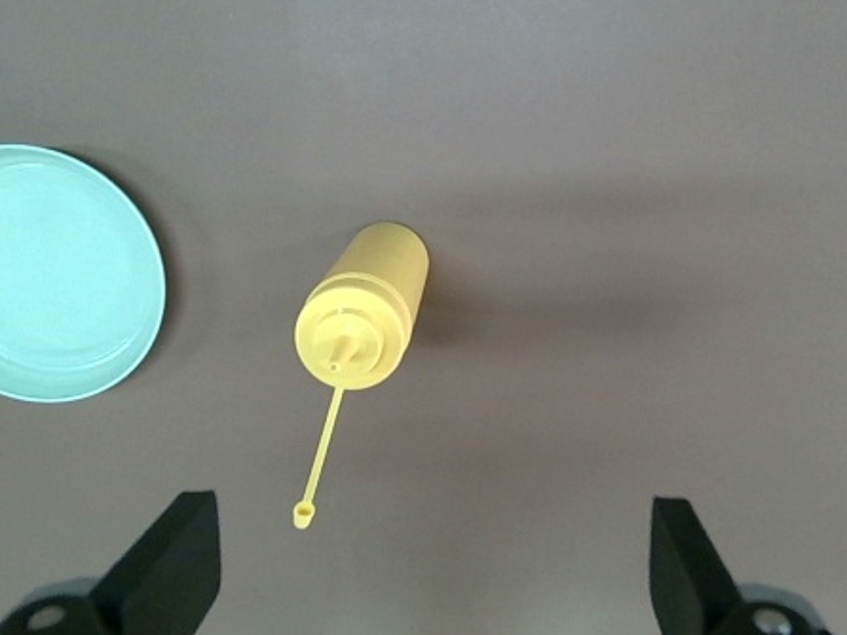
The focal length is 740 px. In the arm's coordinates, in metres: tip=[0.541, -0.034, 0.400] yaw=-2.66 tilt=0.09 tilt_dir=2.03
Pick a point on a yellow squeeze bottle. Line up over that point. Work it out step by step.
Yellow squeeze bottle: at (357, 318)
Spot straight below the gripper: (472, 215)
Error right in the image: about -0.060 m
Error up in the image: about -0.028 m
Image right, in the arm's axes = (cos(yaw), sin(yaw)) = (cos(-2.66), sin(-2.66)) = (-0.886, -0.463)
Image up, in the arm's axes = (-sin(yaw), cos(yaw)) = (0.463, -0.886)
Move = error right * image right + error up * image up = -0.060 * (-0.886, -0.463) + (-0.028) * (0.463, -0.886) = (0.040, 0.053) m
Target = tip + move = (0.541, -0.034) + (0.040, 0.053) = (0.581, 0.019) m
Distance to move = sqrt(0.040^2 + 0.053^2) = 0.066 m
Already lined up (within 0.02 m)? 0.066 >= 0.02, so no
